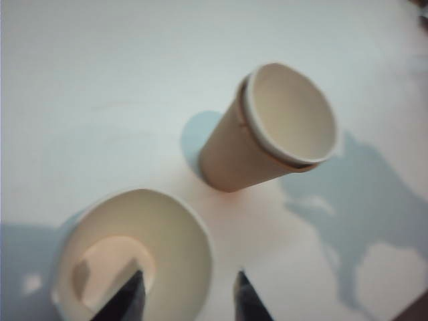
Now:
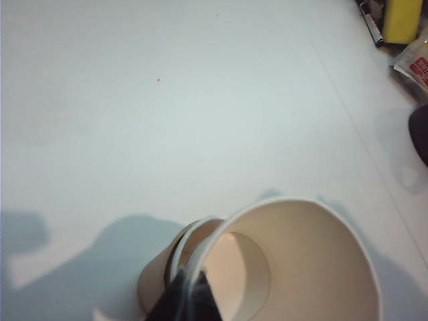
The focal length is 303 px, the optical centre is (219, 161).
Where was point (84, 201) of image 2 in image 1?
[149, 85]
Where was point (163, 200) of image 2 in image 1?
[216, 96]
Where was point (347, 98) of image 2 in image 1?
[382, 39]
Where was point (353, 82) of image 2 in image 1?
[387, 26]
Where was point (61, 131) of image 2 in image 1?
[127, 26]
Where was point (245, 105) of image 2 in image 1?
[285, 29]
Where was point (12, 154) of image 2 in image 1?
[87, 38]
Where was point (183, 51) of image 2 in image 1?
out of view
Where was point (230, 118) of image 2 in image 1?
[272, 38]
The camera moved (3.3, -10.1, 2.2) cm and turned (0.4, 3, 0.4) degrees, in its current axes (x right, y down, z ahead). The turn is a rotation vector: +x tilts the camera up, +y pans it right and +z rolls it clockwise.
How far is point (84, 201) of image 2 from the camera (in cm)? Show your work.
Same point in image 1: (149, 85)
Lens distortion: small
Without the rotation = (149, 85) rotated by (-0.4, -3, -0.4) degrees = (132, 87)
Disparity in y = 87 - 201 = -114 px
Pixels from centre = 87 - 161 = -74 px
Depth = (focal length * move down - pixels from centre * move ahead) / disparity = (303 * (-10.1) - (-74) * 2.2) / (-114) = (-3060.3 - (-162.8)) / (-114) = -2897.5 / (-114) = 25.4 cm
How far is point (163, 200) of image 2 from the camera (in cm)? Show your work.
Same point in image 1: (216, 96)
Lens distortion: small
Without the rotation = (216, 96) rotated by (-0.4, -3, -0.4) degrees = (200, 98)
Disparity in y = 98 - 200 = -102 px
Pixels from centre = 98 - 161 = -63 px
Depth = (focal length * move down - pixels from centre * move ahead) / disparity = (303 * (-10.1) - (-63) * 2.2) / (-102) = (-3060.3 - (-138.6)) / (-102) = -2921.7 / (-102) = 28.6 cm
